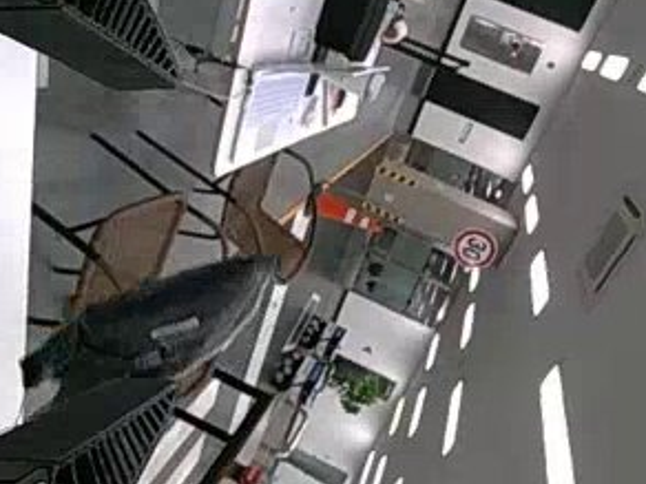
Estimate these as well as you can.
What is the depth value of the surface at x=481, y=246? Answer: 16.7 feet
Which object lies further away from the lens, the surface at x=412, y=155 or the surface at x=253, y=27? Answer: the surface at x=412, y=155
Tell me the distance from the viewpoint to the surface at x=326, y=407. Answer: 35.7 feet
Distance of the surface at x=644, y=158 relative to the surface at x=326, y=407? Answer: 28.7 feet
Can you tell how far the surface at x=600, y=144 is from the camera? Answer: 16.8 feet
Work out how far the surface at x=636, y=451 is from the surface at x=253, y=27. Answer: 9.1 feet
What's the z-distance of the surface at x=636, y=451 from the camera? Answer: 7.9 feet
